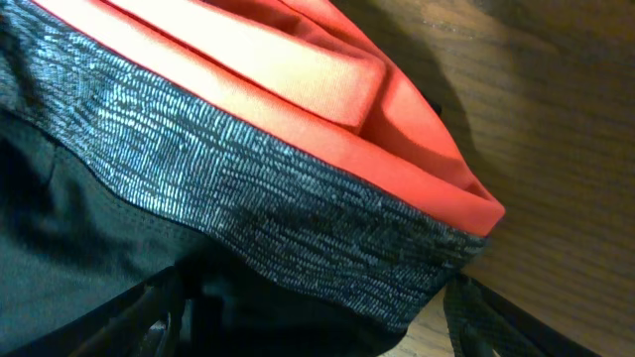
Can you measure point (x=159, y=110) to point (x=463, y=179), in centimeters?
9.3 cm
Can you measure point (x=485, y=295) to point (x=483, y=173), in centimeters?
4.4 cm
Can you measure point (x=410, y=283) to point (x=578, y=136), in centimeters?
7.2 cm
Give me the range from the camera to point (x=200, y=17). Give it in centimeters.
9.1 cm
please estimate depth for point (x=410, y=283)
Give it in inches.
3.8 in
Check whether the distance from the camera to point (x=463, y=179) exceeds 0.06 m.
Yes
